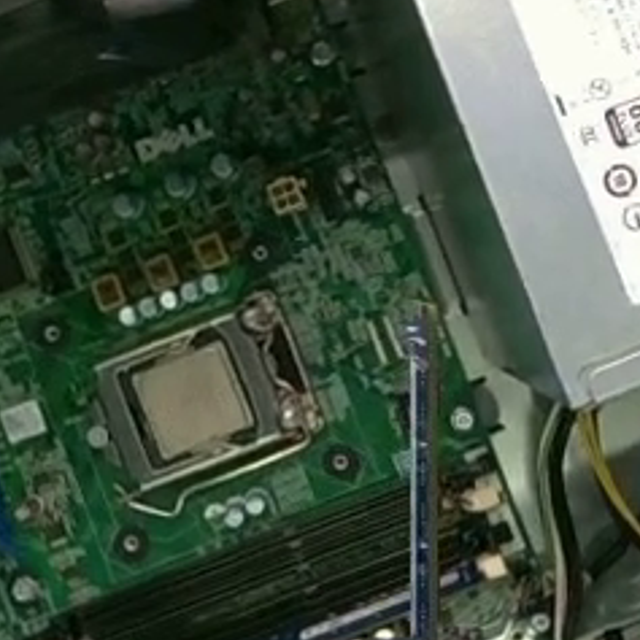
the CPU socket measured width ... 6.8 cm
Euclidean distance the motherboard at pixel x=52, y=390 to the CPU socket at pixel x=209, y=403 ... 5.4 cm
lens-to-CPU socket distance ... 35.3 cm
